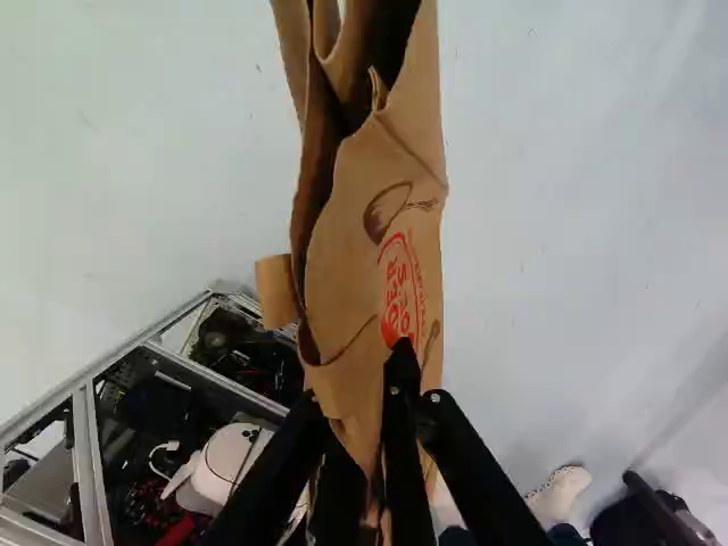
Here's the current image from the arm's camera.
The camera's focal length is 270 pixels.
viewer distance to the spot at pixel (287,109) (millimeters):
583
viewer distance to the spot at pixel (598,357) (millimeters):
813
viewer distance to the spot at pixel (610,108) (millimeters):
588
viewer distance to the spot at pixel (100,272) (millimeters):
681
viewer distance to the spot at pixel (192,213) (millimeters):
650
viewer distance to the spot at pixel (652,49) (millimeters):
546
